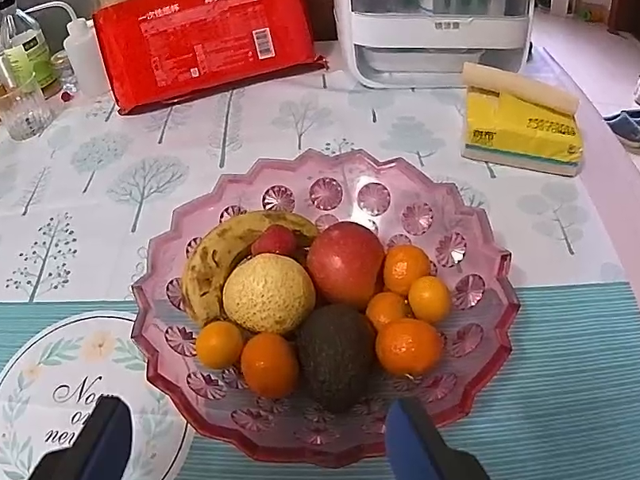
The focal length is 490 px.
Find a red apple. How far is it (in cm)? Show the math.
Pixel: (346, 261)
Endpoints: (308, 253), (381, 272)
Apparent span = sqrt((381 - 308)^2 + (272 - 253)^2) = 75 px
Physical span: about 5.6 cm
Depth = focal length * physical span / apparent span = 490 * 5.6 / 75 = 36.6 cm
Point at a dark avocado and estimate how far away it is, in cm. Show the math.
Pixel: (337, 356)
Endpoints: (299, 360), (375, 355)
Apparent span = sqrt((375 - 299)^2 + (360 - 355)^2) = 76 px
Physical span: about 5.1 cm
Depth = focal length * physical span / apparent span = 490 * 5.1 / 76 = 32.9 cm
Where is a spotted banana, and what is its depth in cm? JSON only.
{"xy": [210, 258], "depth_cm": 36.8}
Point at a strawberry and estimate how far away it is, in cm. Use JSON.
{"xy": [275, 241], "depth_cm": 36.8}
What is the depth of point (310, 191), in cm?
42.5
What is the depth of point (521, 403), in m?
0.318
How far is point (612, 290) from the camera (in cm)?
35.8
